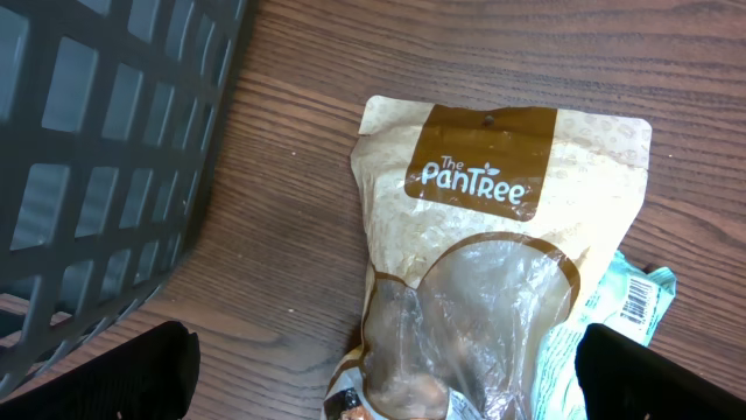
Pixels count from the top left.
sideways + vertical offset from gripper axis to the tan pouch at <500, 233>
Right: 6.5cm, down: 2.4cm.
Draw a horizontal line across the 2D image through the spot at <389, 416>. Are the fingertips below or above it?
Above.
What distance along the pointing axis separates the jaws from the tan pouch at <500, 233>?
9.9cm.
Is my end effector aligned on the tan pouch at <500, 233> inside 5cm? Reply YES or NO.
NO
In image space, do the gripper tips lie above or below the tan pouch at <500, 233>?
Below.
